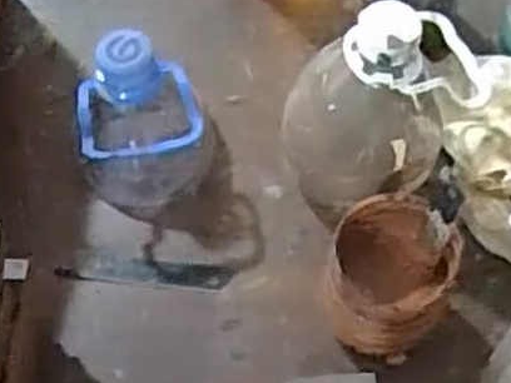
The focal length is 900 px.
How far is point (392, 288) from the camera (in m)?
0.45
